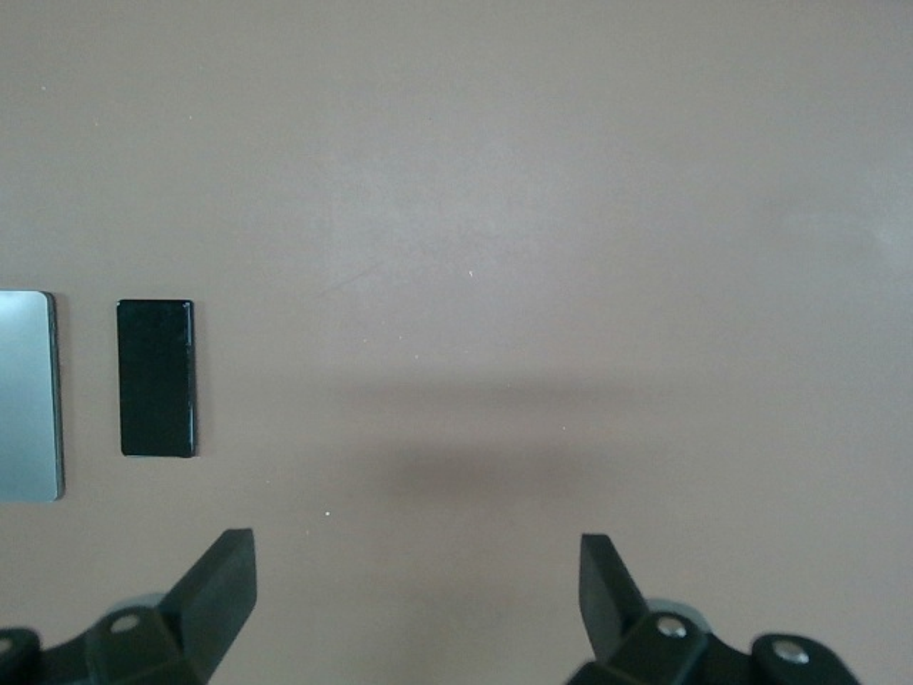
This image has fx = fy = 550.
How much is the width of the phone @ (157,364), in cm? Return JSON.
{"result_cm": 7.6}

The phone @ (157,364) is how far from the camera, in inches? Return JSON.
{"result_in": 21.5}

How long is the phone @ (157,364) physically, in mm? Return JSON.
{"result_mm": 157}

